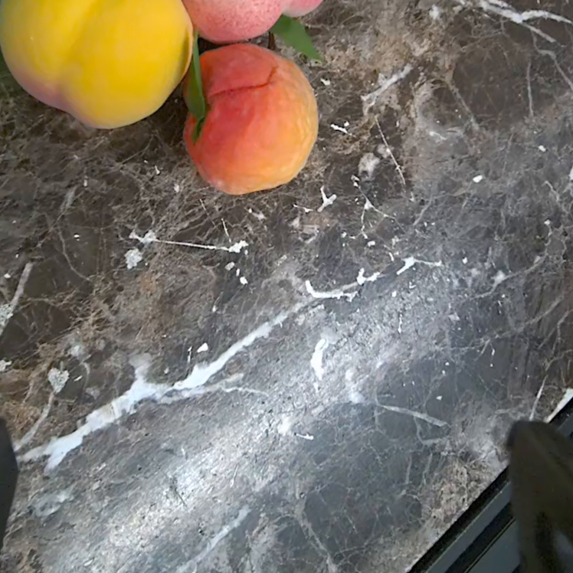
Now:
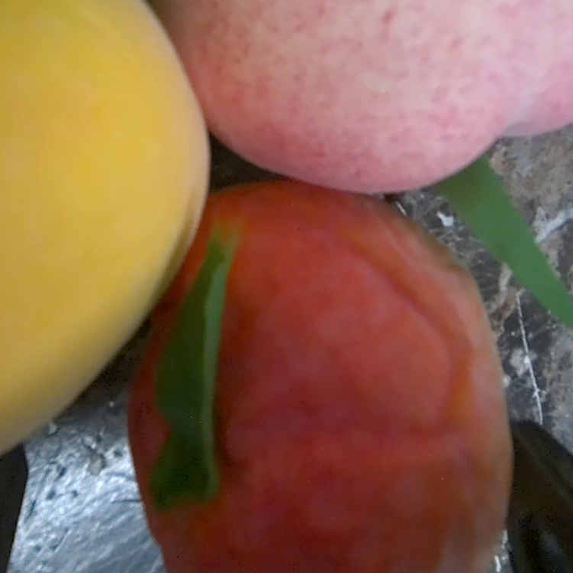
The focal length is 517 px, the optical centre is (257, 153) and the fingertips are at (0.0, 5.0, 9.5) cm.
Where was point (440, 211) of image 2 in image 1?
[323, 79]
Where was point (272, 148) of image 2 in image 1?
[212, 24]
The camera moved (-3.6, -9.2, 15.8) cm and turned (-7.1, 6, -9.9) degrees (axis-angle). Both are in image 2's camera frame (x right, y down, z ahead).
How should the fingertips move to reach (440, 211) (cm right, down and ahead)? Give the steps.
Same point in image 1: (323, 79)
Lens distortion: small
Without the rotation = (323, 79) rotated by (7.1, -6, 9.9) degrees = (287, 21)
Shift in y = 21 - 211 = -190 px
Pixels from centre = 21 - 153 = -132 px
Depth = (focal length × move down - pixels from centre × move ahead) / shift = (517 × (-9.2) - (-132) × 15.8) / (-190) = (-4756.4 - (-2085.6)) / (-190) = -2670.8 / (-190) = 14.1 cm
Right of the camera = (x - centre x) × depth / focal length = (440 - 257) × 14.1 / 517 = 5.0 cm
Down from the camera = (y - centre y) × depth / focal length = (211 - 153) × 14.1 / 517 = 1.6 cm
Offset = (right, down, depth) - fingertips = (5.0, 1.6, 14.1) - (0.0, 5.0, 9.5) = (5.0, -3.4, 4.6) cm
Between the fingers? no
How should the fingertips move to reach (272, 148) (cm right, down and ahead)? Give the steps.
Same point in image 1: (212, 24)
Lens distortion: small, but non-square pixels can throw off triangulation
Depth by eye ≈ 7.5 cm
Right of the camera = (x - centre x) × depth / focal length = (272 - 257) × 7.5 / 517 = 0.2 cm
Down from the camera = (y - centre y) × depth / focal length = (148 - 153) × 7.5 / 517 = -0.1 cm
Offset = (right, down, depth) - fingertips = (0.2, -0.1, 7.5) - (0.0, 5.0, 9.5) = (0.2, -5.1, -2.0) cm
Between the fingers? no
